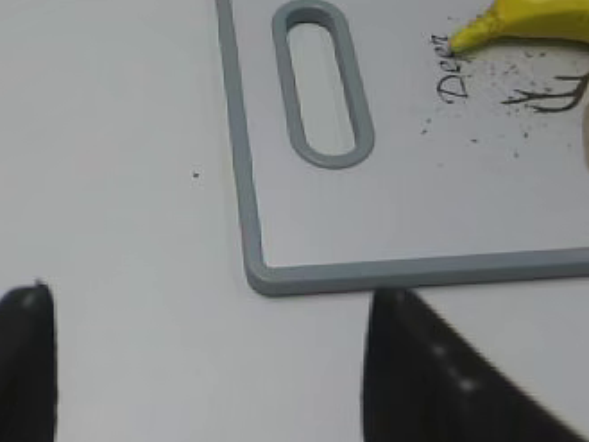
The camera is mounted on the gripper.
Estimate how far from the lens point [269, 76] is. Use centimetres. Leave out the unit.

44.0

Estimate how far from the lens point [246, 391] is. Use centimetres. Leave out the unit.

35.7

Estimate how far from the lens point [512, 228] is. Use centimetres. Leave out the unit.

39.9

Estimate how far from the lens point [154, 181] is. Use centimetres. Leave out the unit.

40.7

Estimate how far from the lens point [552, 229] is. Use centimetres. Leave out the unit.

39.9

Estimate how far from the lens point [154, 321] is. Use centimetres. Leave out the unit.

37.0

